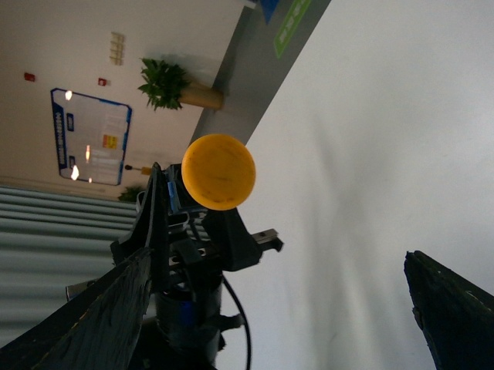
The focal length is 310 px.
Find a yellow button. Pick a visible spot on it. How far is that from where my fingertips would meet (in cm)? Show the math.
Where the fingertips would meet: at (271, 257), depth ≈ 10.0 cm
Yellow button: at (218, 167), depth ≈ 16.8 cm
Forward = object depth - fingertip depth = 16.8 - 10.0 = 6.8 cm
Right of the fingertips ≈ -2.3 cm
Down from the fingertips ≈ -3.4 cm
Distance = sqrt(forward^2 + right^2 + down^2) = sqrt(6.8^2 + (-2.3)^2 + (-3.4)^2) = 7.9 cm
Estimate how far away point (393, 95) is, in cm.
33.5
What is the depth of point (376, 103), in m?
0.356
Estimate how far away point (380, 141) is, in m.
0.342
